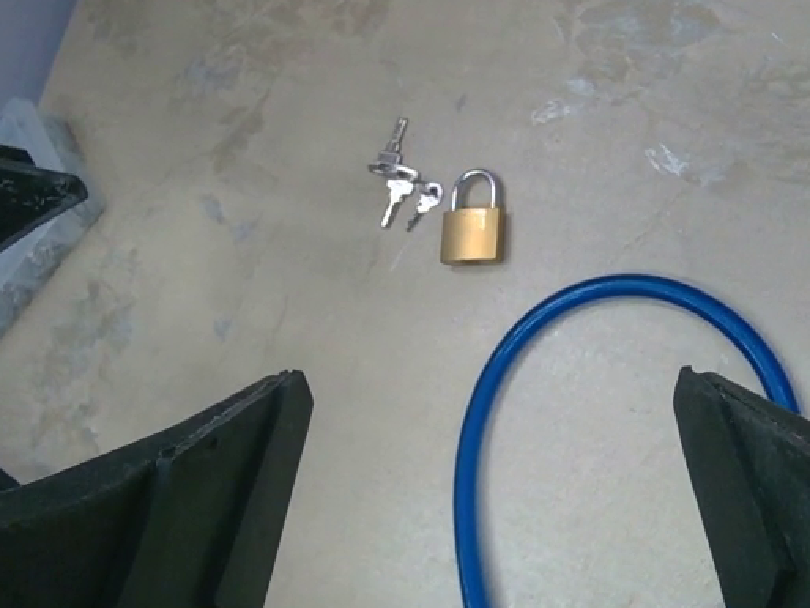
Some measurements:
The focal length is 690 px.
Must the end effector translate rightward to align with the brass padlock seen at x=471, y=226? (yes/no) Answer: no
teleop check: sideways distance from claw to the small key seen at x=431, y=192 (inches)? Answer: left: 1.6 inches
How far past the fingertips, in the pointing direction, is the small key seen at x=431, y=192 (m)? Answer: about 0.238 metres
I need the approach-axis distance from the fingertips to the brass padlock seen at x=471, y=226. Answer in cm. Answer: about 20.0 centimetres
